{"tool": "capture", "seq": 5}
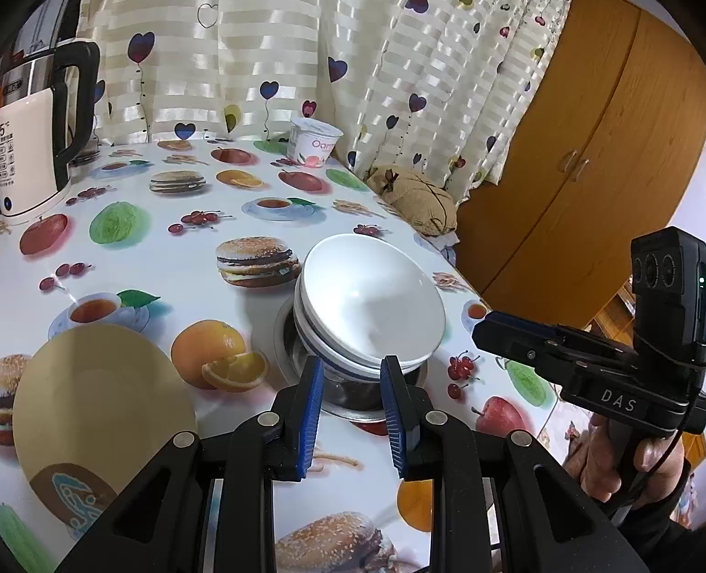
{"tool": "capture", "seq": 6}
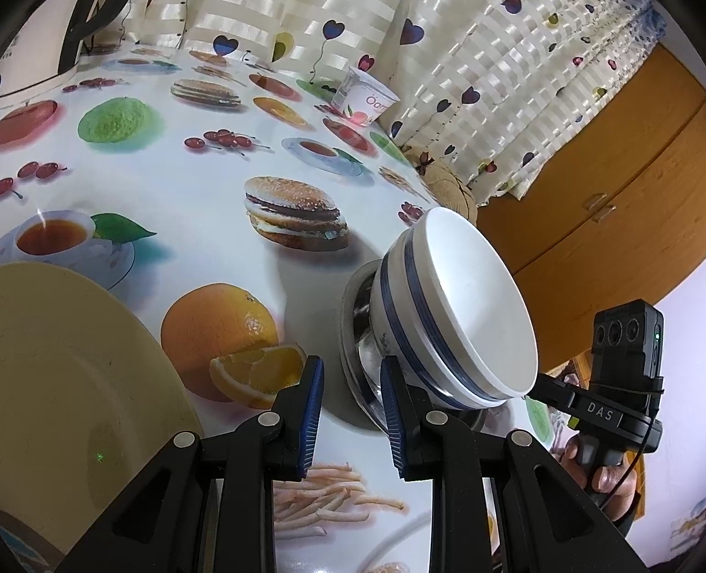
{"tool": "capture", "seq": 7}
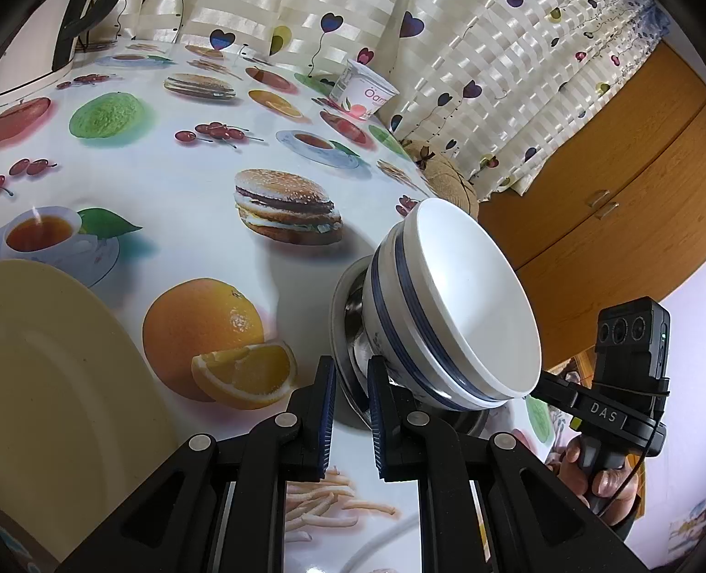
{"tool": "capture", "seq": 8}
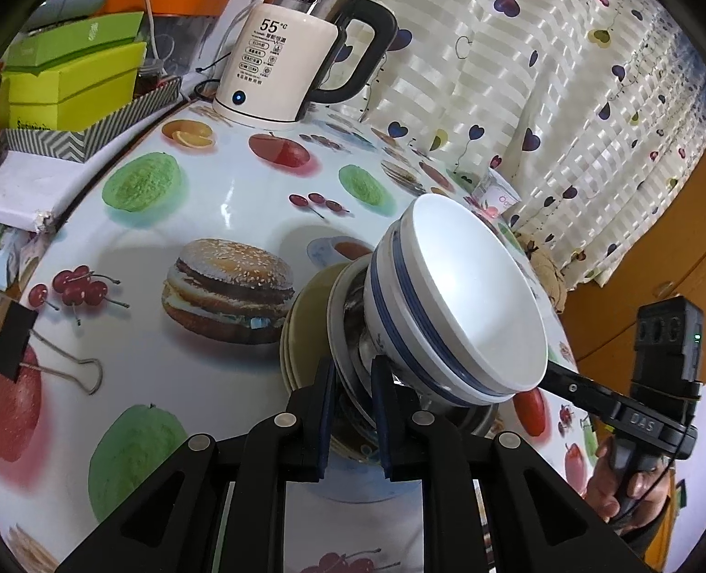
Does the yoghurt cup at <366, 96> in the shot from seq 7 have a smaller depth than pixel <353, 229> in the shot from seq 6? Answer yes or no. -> no
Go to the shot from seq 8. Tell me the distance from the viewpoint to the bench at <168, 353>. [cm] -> ~13.5 cm
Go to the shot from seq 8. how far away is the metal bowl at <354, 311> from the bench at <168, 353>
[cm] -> ~11.0 cm
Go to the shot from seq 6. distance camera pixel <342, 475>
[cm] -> ~12.6 cm
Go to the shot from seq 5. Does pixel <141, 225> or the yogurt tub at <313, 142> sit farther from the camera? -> the yogurt tub at <313, 142>
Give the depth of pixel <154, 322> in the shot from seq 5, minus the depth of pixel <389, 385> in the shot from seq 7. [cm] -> 10.0 cm
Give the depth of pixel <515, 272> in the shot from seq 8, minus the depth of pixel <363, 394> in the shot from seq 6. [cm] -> 3.3 cm
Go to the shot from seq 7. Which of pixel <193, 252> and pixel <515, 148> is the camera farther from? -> pixel <515, 148>
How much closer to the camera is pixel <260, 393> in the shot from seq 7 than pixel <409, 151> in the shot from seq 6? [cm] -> 59.2 cm
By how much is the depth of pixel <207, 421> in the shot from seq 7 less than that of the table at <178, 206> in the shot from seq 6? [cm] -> 5.0 cm
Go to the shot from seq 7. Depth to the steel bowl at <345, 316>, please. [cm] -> ~14.0 cm
